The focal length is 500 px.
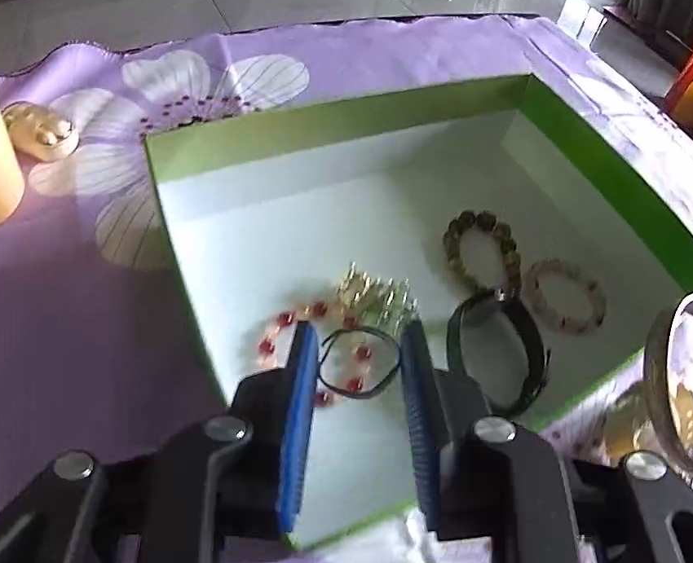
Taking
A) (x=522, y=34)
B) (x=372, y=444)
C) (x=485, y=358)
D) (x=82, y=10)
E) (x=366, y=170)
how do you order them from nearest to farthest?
(x=372, y=444)
(x=485, y=358)
(x=366, y=170)
(x=522, y=34)
(x=82, y=10)

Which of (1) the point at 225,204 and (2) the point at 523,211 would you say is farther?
(2) the point at 523,211

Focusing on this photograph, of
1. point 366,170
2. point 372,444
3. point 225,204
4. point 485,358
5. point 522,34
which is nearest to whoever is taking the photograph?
point 372,444

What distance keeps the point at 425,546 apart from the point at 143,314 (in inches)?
7.35

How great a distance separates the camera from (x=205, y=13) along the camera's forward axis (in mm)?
1279

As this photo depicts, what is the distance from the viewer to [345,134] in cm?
29.5

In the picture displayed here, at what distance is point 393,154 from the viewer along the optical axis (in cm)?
33.3

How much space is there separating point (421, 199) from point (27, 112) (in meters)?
0.30

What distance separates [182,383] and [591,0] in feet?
8.20

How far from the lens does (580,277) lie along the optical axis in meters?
0.31

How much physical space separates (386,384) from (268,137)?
0.15 metres

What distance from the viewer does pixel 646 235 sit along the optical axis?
285mm

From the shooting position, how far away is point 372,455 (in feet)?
0.77

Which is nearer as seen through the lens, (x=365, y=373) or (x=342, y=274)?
(x=365, y=373)

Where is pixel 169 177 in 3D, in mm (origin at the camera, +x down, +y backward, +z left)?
(-55, -260, 98)

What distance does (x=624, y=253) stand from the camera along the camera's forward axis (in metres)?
0.31

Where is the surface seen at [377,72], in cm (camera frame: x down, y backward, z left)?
(-18.8, -42.4, -2.8)

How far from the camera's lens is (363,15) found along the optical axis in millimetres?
1395

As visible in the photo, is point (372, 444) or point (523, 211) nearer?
point (372, 444)

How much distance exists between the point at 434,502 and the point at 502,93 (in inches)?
12.75

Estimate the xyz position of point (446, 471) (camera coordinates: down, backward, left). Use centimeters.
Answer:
(3.2, -7.8, -1.6)

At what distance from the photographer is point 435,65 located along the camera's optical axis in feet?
1.46

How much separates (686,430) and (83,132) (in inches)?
18.19
